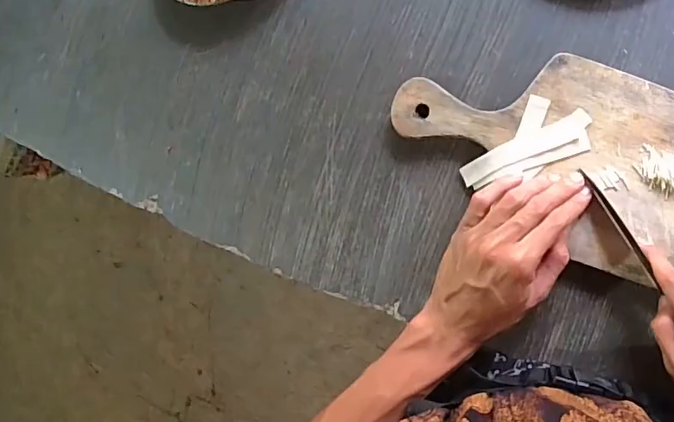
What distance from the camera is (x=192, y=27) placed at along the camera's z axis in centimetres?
52.0

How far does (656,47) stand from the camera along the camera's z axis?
14.73 inches

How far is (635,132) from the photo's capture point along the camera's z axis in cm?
37.2

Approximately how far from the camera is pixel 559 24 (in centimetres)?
40.2

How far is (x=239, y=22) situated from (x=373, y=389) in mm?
360

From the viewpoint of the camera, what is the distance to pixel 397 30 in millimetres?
448

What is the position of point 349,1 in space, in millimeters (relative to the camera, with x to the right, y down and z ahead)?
(2, -190, 462)

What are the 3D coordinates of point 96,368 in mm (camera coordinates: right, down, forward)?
(-1013, 577, 1917)

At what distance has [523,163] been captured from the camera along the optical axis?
1.311 feet

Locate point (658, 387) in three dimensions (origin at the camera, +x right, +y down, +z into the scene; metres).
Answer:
(0.262, 0.150, 0.366)

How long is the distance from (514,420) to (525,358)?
0.11m

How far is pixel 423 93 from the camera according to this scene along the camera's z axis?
428 mm

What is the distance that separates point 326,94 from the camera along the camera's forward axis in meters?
0.47

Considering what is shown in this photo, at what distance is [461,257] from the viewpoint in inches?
15.24

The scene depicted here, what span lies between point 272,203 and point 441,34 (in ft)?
0.69
